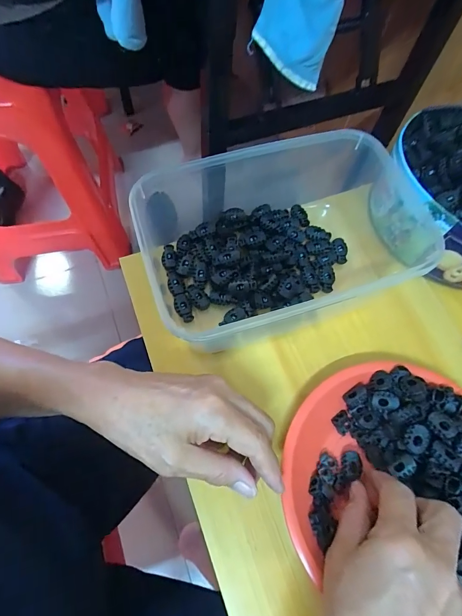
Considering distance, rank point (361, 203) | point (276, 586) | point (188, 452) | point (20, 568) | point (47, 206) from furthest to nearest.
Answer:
point (47, 206) → point (361, 203) → point (20, 568) → point (276, 586) → point (188, 452)

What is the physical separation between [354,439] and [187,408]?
17.0 centimetres

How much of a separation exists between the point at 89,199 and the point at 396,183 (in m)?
0.662

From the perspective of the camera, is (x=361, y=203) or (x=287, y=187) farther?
(x=361, y=203)

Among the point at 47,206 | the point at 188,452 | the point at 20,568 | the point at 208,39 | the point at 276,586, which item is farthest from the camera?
the point at 47,206

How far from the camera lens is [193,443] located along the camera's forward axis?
233 millimetres

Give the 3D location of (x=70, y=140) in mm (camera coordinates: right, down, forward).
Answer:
(-312, -325, 682)

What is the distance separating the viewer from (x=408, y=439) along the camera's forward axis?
0.277m

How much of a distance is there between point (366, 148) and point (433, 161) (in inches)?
2.95

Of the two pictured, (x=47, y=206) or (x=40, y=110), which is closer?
(x=40, y=110)

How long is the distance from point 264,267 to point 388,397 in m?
0.163

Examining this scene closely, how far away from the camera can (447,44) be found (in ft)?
1.685

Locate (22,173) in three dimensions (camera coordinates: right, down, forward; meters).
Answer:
(-0.615, -0.396, 1.035)

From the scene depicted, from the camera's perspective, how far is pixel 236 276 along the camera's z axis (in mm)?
351

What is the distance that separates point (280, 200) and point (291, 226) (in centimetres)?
3.2

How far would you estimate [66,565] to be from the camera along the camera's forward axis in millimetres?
321

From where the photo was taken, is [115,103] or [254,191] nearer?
[254,191]

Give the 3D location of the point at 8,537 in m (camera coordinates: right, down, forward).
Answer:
(-0.200, 0.207, 0.315)

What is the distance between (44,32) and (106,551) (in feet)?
2.295

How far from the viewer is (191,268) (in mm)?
359

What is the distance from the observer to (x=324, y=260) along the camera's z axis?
0.375 meters

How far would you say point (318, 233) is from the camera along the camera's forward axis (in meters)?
0.384

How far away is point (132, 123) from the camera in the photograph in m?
1.158
